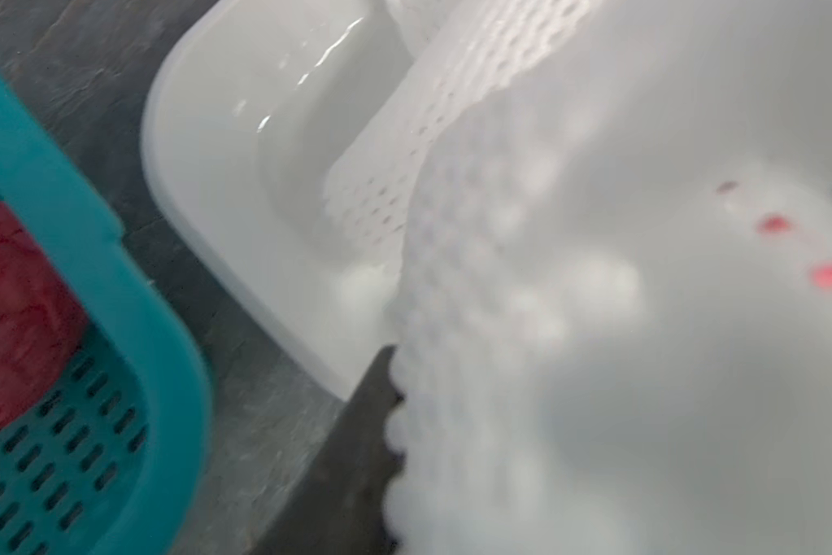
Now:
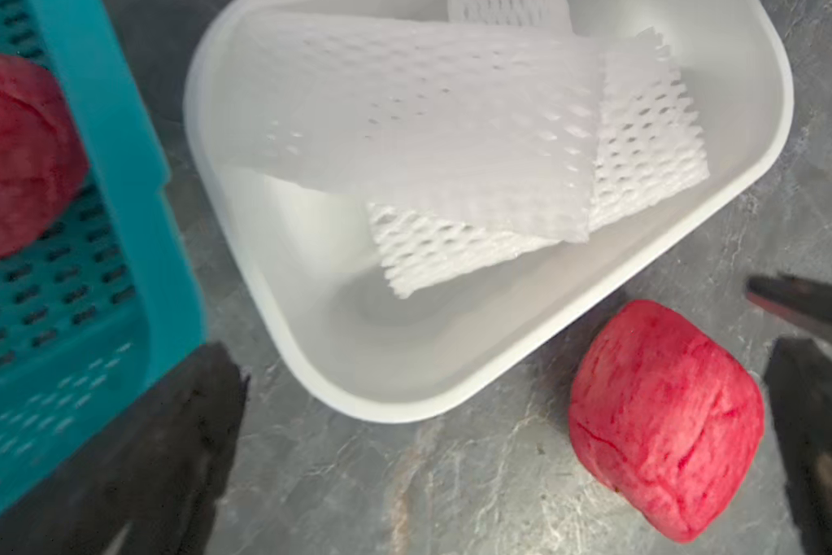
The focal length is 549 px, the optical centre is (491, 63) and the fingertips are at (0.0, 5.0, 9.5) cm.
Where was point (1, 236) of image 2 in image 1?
[14, 378]
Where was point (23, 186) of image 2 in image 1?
[18, 318]
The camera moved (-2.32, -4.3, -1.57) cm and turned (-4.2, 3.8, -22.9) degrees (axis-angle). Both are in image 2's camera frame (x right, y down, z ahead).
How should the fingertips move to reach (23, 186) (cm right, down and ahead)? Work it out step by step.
Match in image 1: (18, 318)
Lens distortion: small
Without the rotation = (18, 318) rotated by (4.2, -3.8, 22.9) degrees = (-98, 69)
Shift in x = -98 - 23 = -121 px
Pixels from centre = -98 - 491 = -589 px
Depth = (focal length * move right - pixels from centre * move ahead) / shift = (549 * (-2.32) - (-589) * (-1.57)) / (-121) = (-1273.68 - 924.73) / (-121) = -2198.41 / (-121) = 18.2 cm
Right of the camera: about -15.6 cm
Down from the camera: about 3.8 cm
From the fingertips = (right, down, depth) - fingertips = (-15.6, 3.8, 18.2) - (0.0, 5.0, 9.5) = (-15.6, -1.2, 8.7) cm
Between the fingers? no
